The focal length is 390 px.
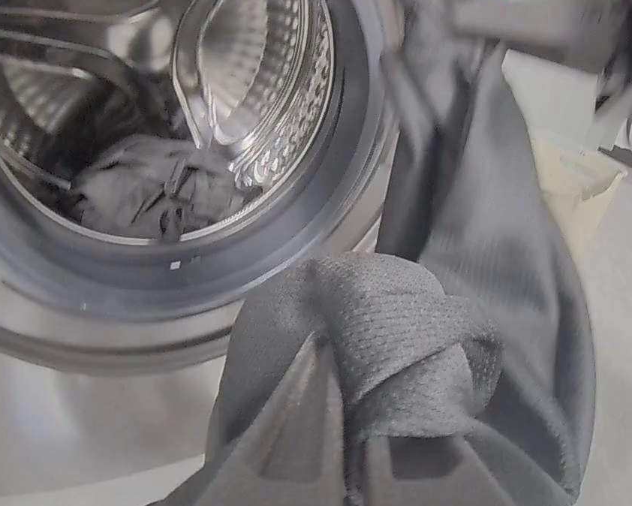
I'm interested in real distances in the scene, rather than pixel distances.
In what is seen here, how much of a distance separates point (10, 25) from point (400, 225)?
19.83 inches

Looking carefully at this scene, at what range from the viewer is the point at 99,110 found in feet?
1.652

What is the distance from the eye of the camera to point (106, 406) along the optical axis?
36.7 cm

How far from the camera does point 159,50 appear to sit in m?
0.438

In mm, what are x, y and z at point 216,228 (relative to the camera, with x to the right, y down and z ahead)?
(-102, -22, 402)

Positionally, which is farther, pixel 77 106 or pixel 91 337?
pixel 77 106

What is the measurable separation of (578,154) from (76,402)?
105.9 cm

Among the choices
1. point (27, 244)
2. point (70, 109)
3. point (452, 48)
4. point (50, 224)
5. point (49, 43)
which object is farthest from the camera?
point (70, 109)

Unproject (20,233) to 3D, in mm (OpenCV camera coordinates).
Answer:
(-206, 0, 243)

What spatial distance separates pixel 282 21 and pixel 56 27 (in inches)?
12.13

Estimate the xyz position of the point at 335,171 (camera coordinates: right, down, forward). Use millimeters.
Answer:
(18, -75, 358)

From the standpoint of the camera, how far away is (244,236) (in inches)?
15.71

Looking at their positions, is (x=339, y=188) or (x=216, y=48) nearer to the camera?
(x=339, y=188)

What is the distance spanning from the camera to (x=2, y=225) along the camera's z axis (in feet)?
0.729

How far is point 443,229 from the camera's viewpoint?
0.123 m

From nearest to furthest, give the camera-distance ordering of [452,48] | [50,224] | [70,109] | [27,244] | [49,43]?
[452,48] → [27,244] → [50,224] → [49,43] → [70,109]

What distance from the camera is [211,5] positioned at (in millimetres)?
433

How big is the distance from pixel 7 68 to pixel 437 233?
53.9cm

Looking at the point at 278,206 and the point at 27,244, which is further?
the point at 278,206

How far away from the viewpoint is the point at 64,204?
40.5 cm

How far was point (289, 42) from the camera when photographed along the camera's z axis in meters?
0.503

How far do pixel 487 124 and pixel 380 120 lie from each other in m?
0.197

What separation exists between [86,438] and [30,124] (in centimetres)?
39.2
